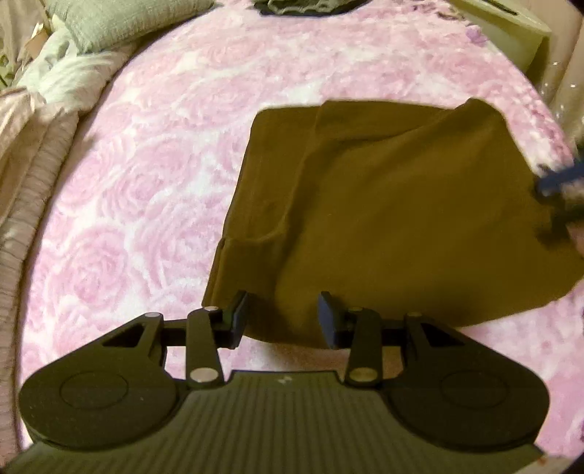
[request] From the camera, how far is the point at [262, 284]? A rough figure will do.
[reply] Maybe 19 cm.
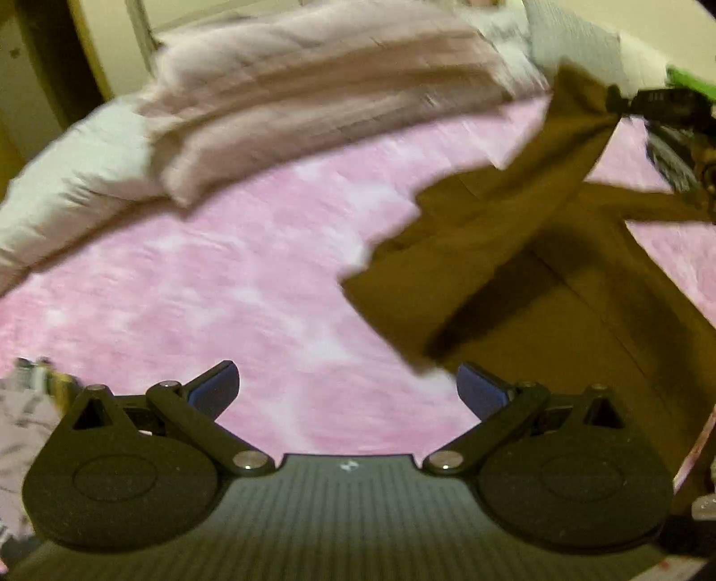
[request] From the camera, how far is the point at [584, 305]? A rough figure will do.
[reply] Maybe 37 cm.
